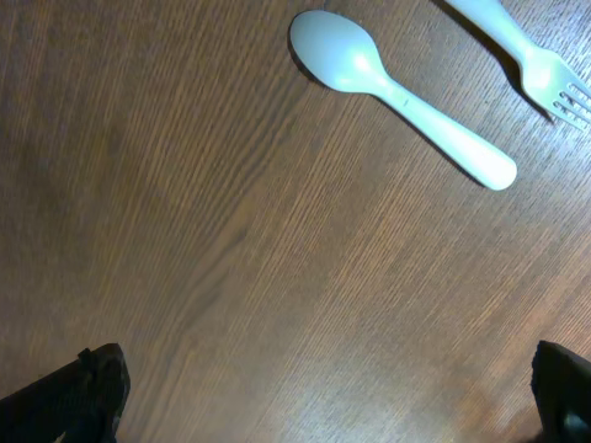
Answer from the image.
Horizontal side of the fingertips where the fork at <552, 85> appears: right
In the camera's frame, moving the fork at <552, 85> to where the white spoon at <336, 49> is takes 0.124 m to the left, 0.013 m up and 0.017 m back.
